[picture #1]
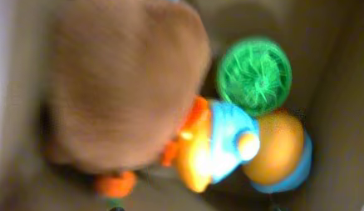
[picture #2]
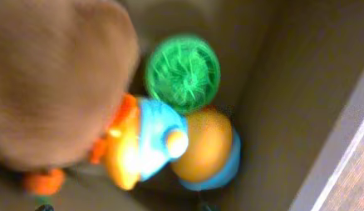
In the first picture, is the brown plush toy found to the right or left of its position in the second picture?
right
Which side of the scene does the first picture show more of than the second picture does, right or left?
left
